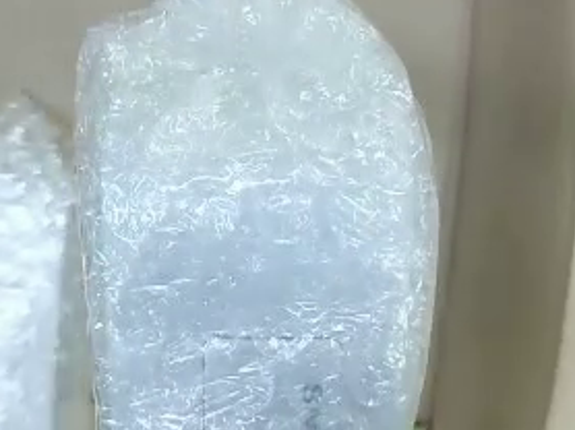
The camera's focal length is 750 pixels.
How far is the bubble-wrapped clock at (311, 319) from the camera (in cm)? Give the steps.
Actual size ≈ 5.1 cm
Edges: (89, 336), (432, 310)
Size in the image = √((432 − 89)² + (336 − 310)²) = 344 px
Distance from the camera = focal length × actual size ÷ size in the image = 750 × 5.1 ÷ 344 = 11.1 cm
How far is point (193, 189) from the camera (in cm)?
10.2
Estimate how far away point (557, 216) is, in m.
0.217
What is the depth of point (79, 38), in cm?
30.5
